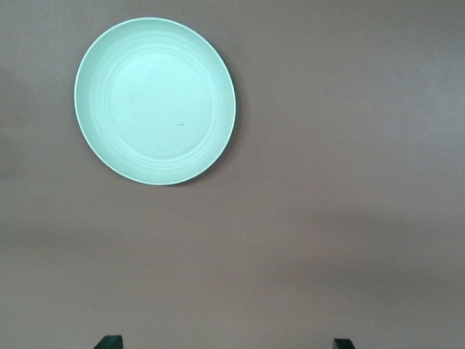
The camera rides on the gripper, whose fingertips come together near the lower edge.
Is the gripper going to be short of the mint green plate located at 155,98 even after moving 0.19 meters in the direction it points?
Yep
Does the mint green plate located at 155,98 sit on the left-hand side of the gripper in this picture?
Yep
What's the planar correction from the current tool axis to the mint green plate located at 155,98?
0.130 meters left and 0.188 meters up
